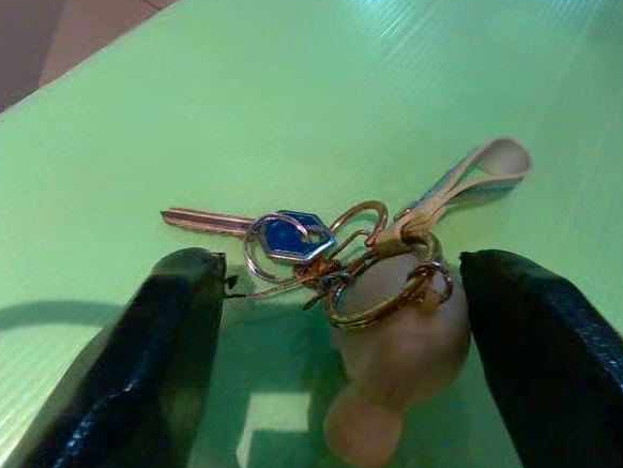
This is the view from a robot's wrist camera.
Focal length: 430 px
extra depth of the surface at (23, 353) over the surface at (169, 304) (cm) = 2.9
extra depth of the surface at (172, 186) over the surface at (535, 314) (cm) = 5.2
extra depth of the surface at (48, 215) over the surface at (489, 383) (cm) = 2.9
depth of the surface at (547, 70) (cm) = 17.1
